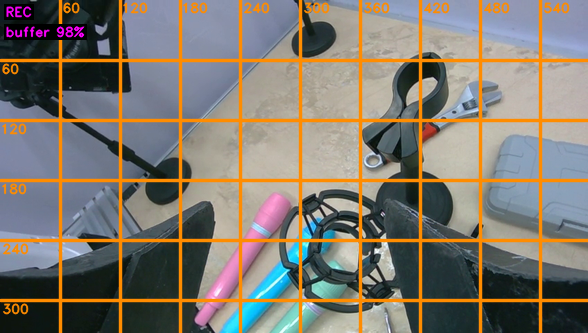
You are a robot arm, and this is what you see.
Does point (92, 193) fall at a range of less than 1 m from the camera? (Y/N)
Y
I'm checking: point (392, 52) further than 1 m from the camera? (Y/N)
N
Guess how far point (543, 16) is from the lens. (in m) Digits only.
0.502
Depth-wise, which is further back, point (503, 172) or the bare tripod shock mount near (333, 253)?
bare tripod shock mount near (333, 253)
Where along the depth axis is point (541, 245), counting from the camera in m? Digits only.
0.378
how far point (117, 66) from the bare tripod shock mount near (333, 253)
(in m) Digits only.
0.415
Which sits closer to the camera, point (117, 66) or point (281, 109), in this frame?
point (117, 66)
